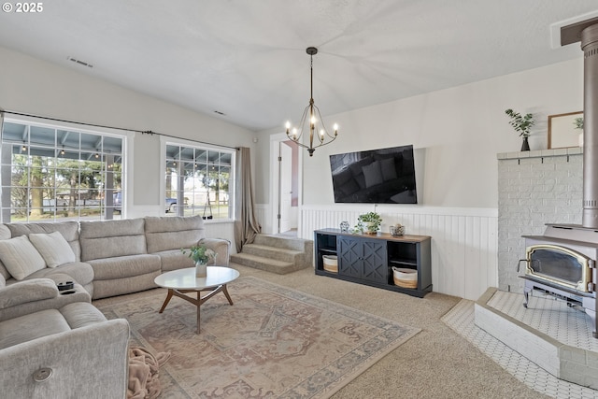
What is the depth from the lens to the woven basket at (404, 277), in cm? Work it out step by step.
Edge pixels: (393, 277), (417, 277)
Actual size parallel to the image plane ≈ 31.5 cm
Size in pixels = 417 − 393 = 24 px
Focal length ≈ 290 px
Depth = focal length × actual size ÷ size in pixels = 290 × 31.5 ÷ 24 = 380.6 cm
